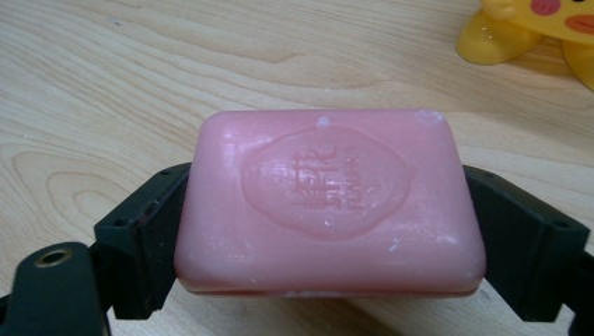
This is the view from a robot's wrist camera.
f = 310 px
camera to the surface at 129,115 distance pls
Roughly 16.9cm.

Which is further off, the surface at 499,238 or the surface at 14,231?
The surface at 14,231.

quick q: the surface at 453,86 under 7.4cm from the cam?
No.

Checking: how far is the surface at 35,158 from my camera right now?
Roughly 16.1cm.

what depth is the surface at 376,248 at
Roughly 6.9cm.

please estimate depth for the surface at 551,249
Roughly 6.1cm.

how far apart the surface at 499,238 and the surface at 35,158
Roughly 20.9cm.

